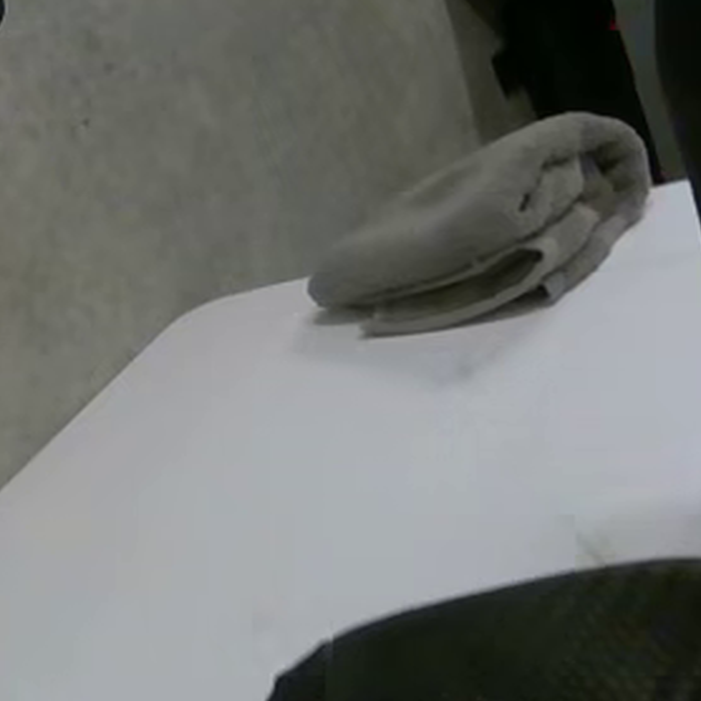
So how far away from us is the grey cloth located at 518,223 in this picture? [cm] -> I'd estimate 60.7 cm.
Compute the real length of the grey cloth located at 518,223. [cm] -> I'd put the grey cloth located at 518,223 at 23.0 cm.
